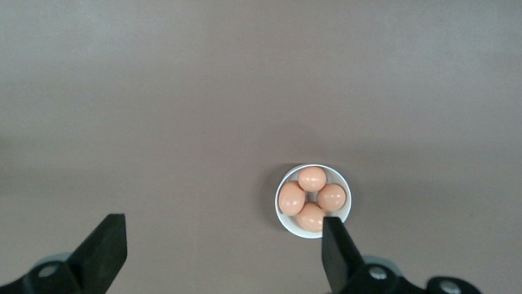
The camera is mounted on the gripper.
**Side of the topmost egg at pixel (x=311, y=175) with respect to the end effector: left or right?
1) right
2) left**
1

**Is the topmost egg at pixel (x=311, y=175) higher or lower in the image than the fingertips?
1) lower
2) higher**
2

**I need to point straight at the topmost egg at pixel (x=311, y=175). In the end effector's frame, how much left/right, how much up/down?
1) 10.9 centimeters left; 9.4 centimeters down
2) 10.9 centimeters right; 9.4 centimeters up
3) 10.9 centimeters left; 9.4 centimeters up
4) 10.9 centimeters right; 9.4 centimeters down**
4

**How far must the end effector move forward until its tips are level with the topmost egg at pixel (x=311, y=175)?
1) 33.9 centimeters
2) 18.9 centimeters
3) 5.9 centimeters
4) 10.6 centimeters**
1

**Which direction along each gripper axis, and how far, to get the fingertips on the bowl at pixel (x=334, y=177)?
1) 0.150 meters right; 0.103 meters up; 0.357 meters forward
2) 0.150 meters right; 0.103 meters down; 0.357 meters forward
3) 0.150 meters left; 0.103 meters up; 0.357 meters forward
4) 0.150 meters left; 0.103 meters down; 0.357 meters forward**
2

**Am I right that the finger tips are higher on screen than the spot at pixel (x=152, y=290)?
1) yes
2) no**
1

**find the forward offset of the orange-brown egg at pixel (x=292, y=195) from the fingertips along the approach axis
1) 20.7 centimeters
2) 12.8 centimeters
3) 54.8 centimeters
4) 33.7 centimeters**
4

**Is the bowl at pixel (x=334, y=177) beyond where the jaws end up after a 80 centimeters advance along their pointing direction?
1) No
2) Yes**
1

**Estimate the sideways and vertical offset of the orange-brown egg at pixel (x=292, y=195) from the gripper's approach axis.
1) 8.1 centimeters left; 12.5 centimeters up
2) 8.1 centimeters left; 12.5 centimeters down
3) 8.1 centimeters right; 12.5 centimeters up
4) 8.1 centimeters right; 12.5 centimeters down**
4

